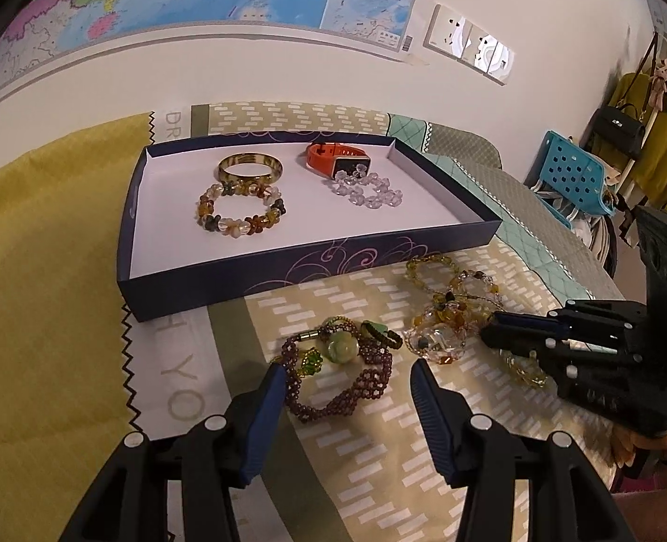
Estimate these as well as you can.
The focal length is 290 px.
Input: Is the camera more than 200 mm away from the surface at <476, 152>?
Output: Yes
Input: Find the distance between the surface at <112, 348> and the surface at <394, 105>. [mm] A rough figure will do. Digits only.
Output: 490
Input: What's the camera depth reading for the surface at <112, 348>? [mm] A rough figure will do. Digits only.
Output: 116
